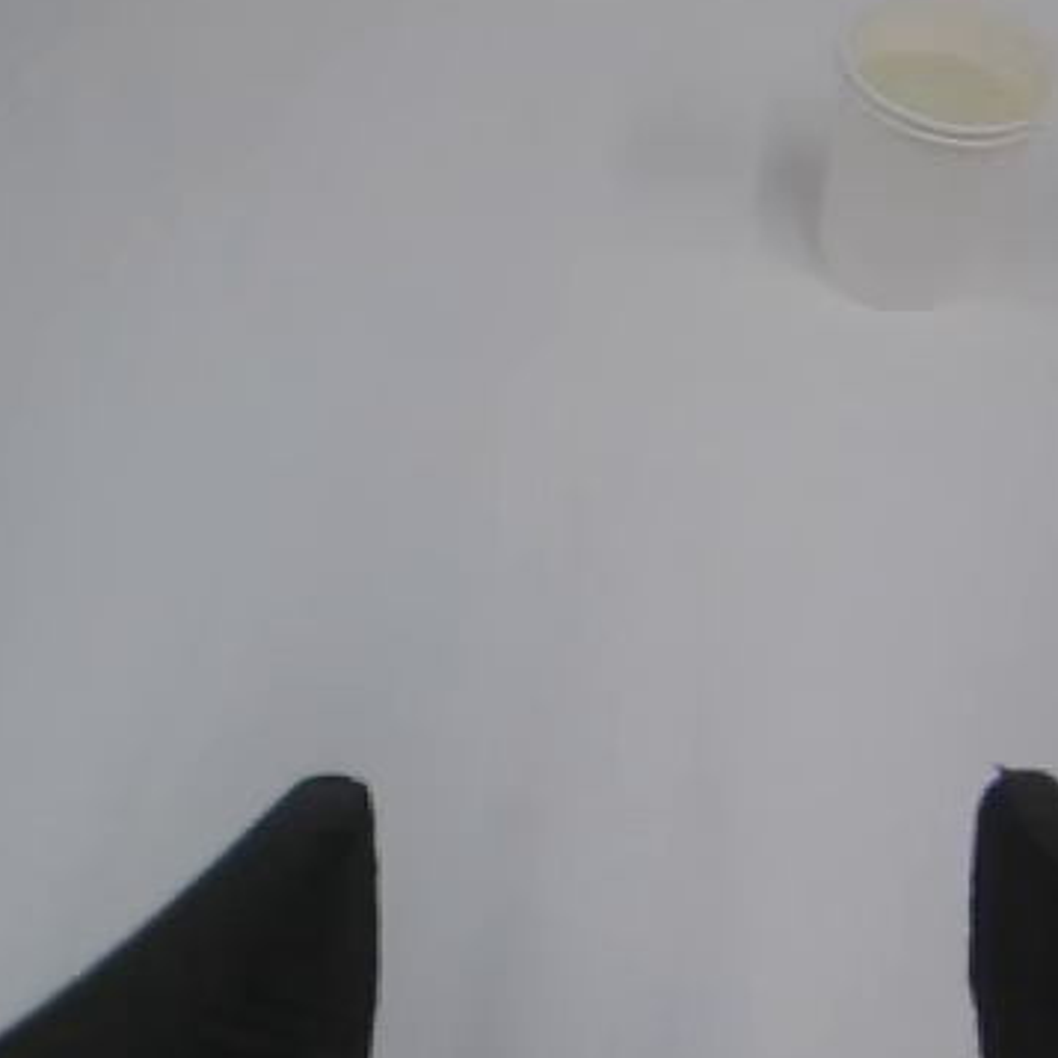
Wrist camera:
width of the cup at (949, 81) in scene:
67 mm.
